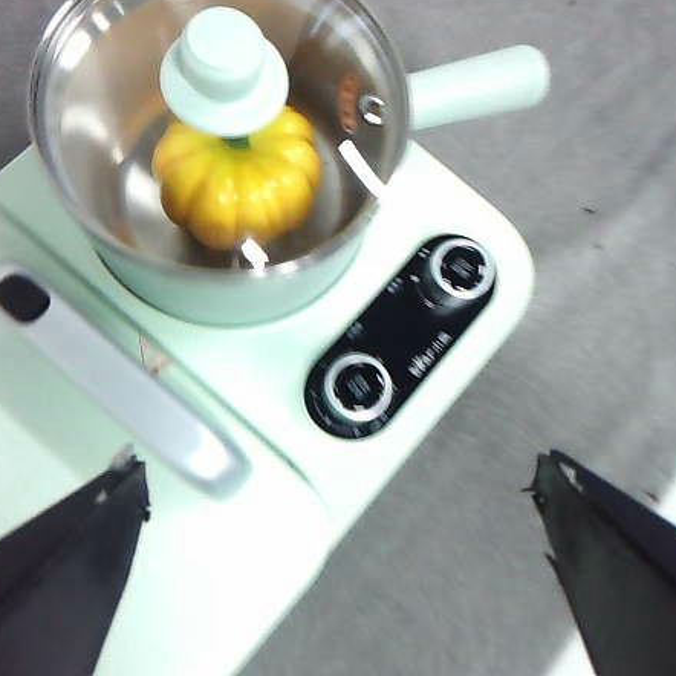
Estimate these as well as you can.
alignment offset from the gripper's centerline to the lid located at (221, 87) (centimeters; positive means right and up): -4.7, 5.8
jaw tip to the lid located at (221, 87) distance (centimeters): 18.3
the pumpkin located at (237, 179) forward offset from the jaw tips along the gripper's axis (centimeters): 21.6
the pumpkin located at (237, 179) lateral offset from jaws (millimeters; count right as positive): -50
